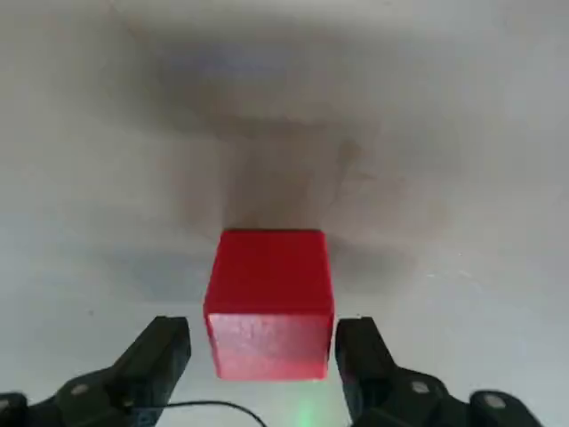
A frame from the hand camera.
Grasp planning: width of the red cube?
A) 84 mm B) 149 mm C) 27 mm D) 48 mm
D)
